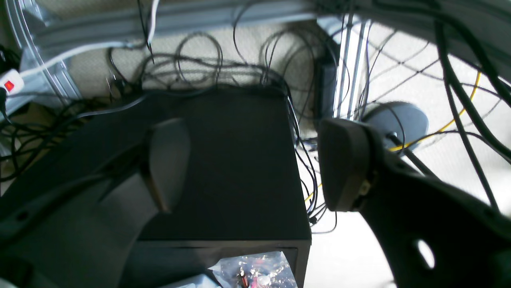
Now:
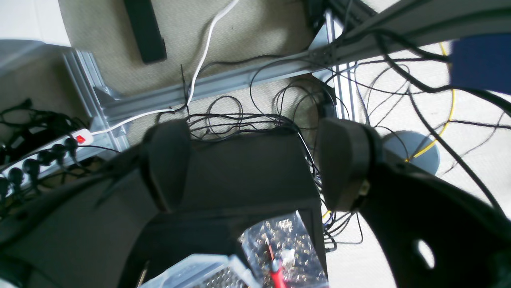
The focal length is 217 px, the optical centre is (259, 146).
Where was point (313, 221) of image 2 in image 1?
[297, 259]
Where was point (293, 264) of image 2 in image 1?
[267, 285]
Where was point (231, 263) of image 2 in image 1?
out of view
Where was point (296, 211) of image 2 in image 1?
[280, 251]
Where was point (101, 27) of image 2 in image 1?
out of view
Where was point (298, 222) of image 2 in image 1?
[282, 258]
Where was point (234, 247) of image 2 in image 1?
[205, 272]
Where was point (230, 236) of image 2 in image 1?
[201, 263]
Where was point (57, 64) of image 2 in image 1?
out of view
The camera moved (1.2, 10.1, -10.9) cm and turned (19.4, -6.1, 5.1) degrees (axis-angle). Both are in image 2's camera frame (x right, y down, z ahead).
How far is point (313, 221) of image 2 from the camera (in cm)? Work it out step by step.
In image 1: (297, 259)
Lens distortion: small
Without the rotation = (297, 259) rotated by (-19.4, 6.1, -5.1) degrees = (354, 378)
Parallax in y = 378 − 221 = 157 px
Pixels from centre = 378 − 146 = 232 px
Depth = (focal length × move down − pixels from centre × move ahead) / parallax = (217 × 10.1 − 232 × (-10.9)) / 157 = (2191.7 − (-2528.8)) / 157 = 4720.5 / 157 = 30.1 cm
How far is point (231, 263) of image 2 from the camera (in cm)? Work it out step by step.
In image 1: out of view, so can't triangulate
Depth ≈ 31.2 cm
